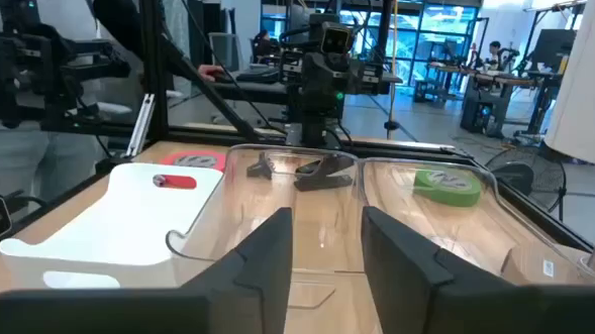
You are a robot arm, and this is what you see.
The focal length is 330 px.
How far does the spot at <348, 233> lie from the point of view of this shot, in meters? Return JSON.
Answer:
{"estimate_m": 0.454}
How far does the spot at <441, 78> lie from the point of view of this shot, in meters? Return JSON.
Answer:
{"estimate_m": 4.636}
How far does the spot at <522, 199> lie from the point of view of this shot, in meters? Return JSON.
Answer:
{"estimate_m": 0.571}
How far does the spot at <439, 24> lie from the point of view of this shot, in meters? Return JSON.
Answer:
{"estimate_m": 4.487}
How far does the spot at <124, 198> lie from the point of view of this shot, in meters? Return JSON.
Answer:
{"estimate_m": 0.421}
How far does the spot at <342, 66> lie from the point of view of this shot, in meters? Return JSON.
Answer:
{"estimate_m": 0.562}
